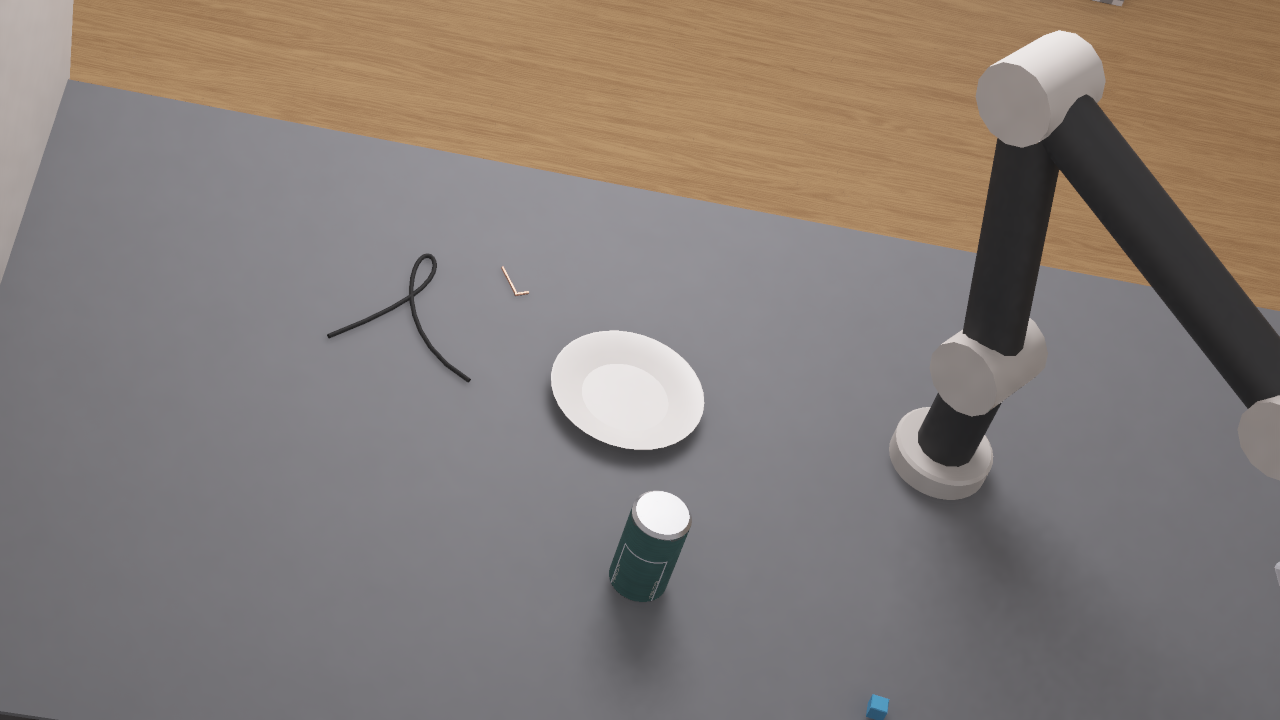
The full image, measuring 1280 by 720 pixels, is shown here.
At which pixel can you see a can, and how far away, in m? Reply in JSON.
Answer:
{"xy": [650, 546], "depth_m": 2.266}

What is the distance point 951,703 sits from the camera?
92.41 inches

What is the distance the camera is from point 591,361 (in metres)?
2.557

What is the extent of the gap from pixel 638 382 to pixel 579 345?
0.083 meters

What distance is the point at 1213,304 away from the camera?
2.217 m

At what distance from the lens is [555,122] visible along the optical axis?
4.089m

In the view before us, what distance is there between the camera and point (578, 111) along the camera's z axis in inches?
162.46

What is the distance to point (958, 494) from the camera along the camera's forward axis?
2540 millimetres

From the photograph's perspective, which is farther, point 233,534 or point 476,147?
point 476,147

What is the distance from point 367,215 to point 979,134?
202.5 centimetres

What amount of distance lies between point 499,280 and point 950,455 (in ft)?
1.928

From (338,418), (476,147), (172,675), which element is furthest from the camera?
(476,147)

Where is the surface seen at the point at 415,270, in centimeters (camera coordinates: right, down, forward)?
(-27.3, -10.9, 259.5)

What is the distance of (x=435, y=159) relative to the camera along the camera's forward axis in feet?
9.001

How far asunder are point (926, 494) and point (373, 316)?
690mm

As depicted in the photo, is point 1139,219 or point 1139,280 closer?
point 1139,219

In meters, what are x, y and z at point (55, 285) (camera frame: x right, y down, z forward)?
(-0.672, -0.086, 2.455)

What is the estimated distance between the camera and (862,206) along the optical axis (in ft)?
13.553
